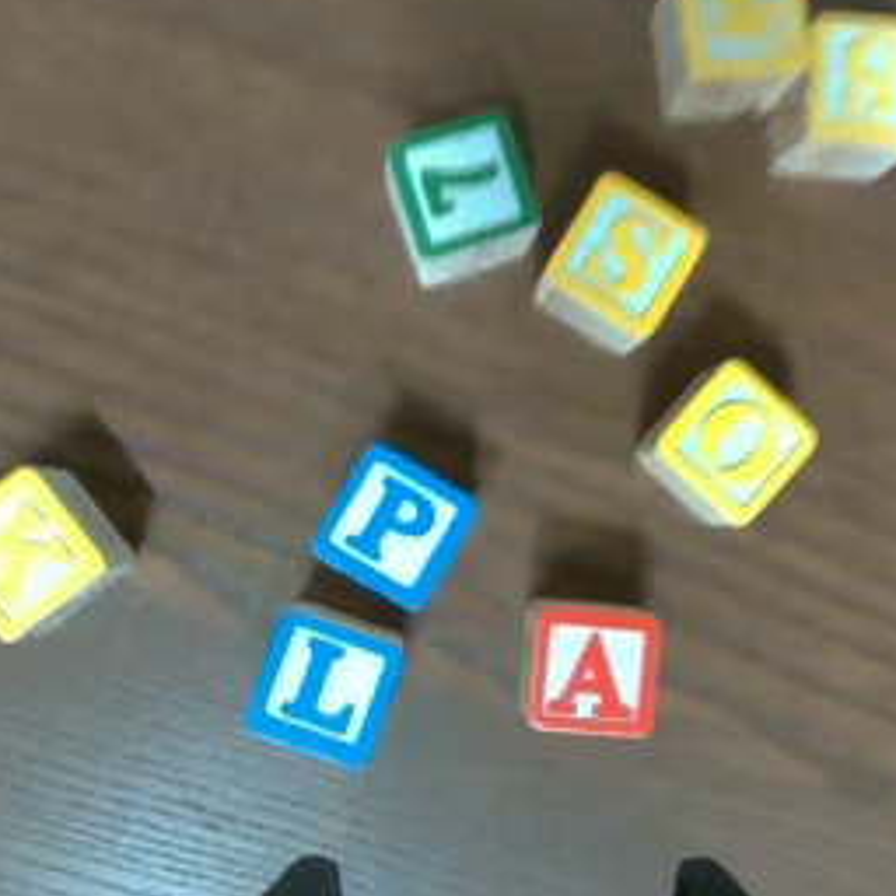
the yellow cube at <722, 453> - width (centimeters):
3.1
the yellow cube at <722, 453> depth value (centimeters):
27.2
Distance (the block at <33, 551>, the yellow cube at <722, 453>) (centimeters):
16.2
